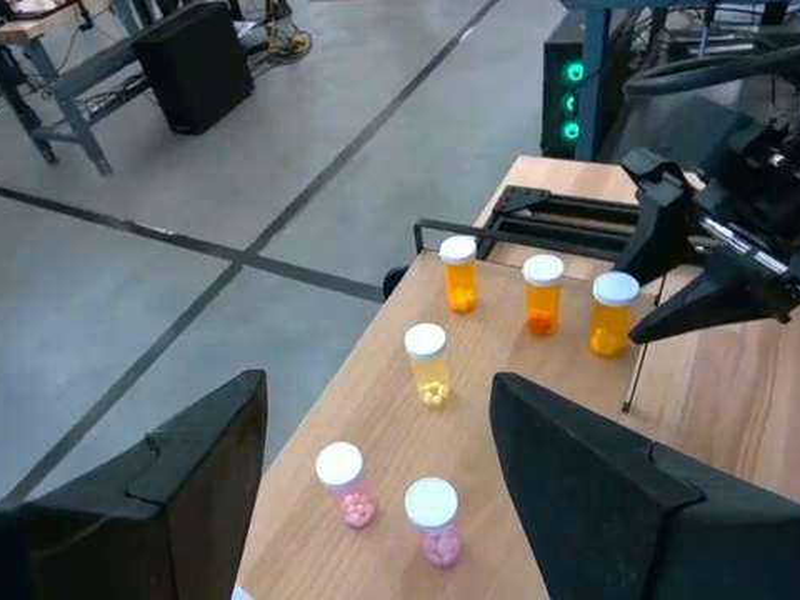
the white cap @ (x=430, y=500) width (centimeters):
2.6
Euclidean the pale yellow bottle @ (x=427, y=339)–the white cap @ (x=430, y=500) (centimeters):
11.1
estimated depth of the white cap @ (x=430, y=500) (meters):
0.273
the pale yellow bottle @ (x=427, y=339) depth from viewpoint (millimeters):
352
